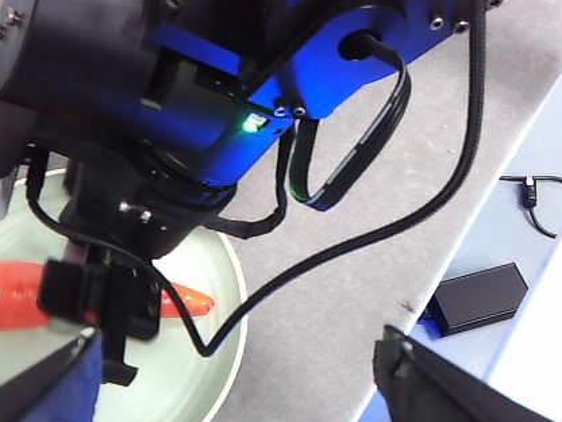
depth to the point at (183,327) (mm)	364
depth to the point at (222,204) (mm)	254
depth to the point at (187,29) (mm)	180
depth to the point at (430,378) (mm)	106
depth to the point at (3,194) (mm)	232
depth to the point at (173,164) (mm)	224
